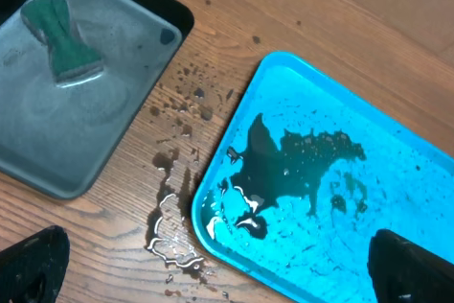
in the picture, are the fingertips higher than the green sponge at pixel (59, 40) no
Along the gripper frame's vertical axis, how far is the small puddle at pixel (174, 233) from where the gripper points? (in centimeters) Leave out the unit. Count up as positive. -16.5
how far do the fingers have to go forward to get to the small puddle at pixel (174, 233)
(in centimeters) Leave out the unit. 17.6
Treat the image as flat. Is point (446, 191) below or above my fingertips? above
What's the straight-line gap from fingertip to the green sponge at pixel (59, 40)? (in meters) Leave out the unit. 0.337
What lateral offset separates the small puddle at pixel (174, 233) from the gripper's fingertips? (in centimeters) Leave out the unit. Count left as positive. +4.5
